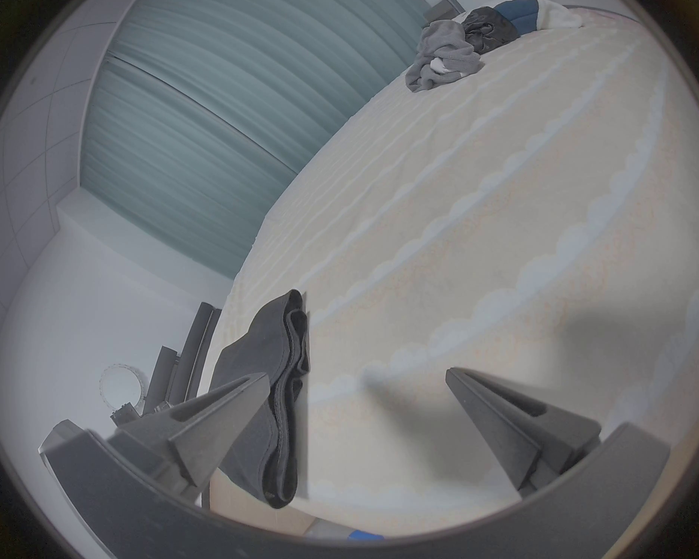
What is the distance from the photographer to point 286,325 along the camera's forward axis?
0.201 meters

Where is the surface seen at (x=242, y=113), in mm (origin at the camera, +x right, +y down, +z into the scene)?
(-808, -1239, 1059)

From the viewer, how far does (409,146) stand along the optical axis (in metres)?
0.226

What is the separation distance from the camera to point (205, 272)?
2.039 meters

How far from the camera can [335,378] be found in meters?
0.138

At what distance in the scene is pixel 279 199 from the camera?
1245 millimetres

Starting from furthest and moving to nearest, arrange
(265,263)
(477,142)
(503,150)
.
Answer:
1. (265,263)
2. (477,142)
3. (503,150)

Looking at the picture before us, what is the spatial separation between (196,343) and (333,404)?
227.0 cm

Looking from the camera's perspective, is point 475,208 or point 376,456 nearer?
point 376,456

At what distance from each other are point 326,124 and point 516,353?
1657 mm

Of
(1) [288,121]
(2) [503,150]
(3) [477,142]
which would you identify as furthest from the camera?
(1) [288,121]

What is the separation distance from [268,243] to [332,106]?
4.050ft

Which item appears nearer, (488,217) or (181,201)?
(488,217)

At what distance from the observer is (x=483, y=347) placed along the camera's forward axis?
3.07 inches

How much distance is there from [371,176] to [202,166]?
1.857 meters

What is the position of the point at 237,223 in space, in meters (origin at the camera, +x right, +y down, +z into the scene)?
(-1.123, -0.557, 1.739)

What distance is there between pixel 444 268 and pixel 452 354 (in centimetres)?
5.3

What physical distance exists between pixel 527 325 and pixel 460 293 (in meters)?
0.040

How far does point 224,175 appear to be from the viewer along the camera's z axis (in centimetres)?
138.7

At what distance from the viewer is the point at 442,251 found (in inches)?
4.78

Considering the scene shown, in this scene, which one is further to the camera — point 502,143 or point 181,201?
point 181,201

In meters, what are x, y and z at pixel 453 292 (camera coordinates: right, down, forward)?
(0.060, 0.008, 0.103)

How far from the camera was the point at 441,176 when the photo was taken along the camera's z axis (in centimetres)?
15.3
